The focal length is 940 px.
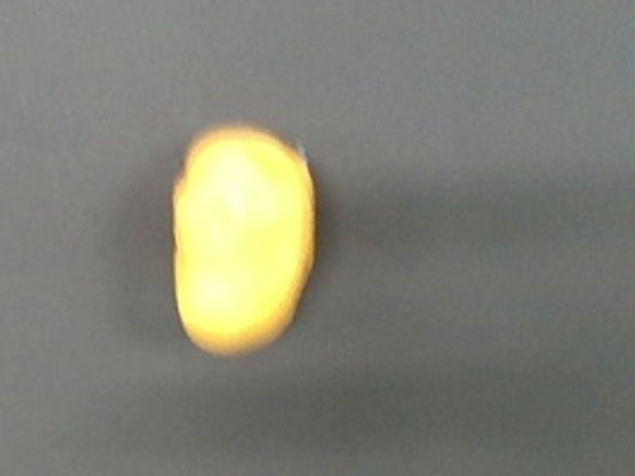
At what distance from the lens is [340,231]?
445 millimetres

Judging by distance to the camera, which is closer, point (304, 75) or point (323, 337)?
point (304, 75)

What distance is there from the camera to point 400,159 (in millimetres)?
441

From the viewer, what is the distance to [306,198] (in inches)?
15.88

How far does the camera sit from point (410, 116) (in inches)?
17.22

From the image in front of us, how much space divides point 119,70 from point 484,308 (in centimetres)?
20.4

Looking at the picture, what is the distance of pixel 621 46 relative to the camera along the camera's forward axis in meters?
0.443

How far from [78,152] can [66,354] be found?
0.098 metres

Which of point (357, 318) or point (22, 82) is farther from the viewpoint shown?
point (357, 318)

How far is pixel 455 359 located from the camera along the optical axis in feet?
1.529

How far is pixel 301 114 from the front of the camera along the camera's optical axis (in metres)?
0.431

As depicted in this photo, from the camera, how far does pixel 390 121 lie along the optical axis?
43.7cm

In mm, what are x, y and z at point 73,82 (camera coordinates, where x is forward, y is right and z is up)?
(415, -108, 69)

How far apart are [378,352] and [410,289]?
3.4 cm

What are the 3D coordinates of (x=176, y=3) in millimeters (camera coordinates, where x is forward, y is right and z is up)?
(414, -61, 100)

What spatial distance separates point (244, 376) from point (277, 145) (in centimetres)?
11.6

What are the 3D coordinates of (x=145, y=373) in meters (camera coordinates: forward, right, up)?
(0.448, -0.084, -0.066)

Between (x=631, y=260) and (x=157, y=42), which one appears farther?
(x=631, y=260)

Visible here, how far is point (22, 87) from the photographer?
0.412 meters

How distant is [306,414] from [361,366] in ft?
0.120

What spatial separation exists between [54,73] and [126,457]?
190mm
